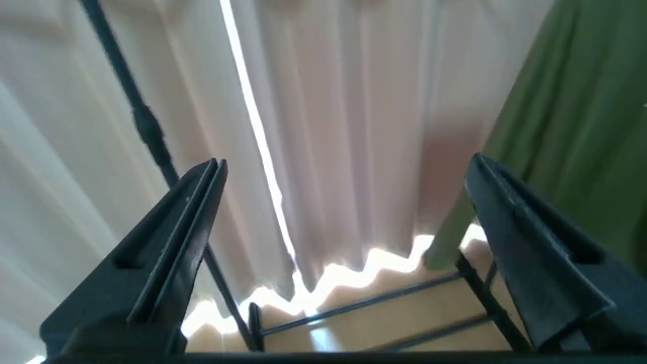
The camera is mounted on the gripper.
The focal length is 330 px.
> what depth is the point at (576,321) at
[inches]
approximately 3.6 inches
> depth of the point at (293,342)
[inches]
approximately 40.3 inches
> Quick one: the point at (476,181) or the point at (265,16), which is farther out from the camera?
the point at (265,16)
> Compare the point at (539,286) with the point at (35,165): which one is closer to the camera?
the point at (539,286)
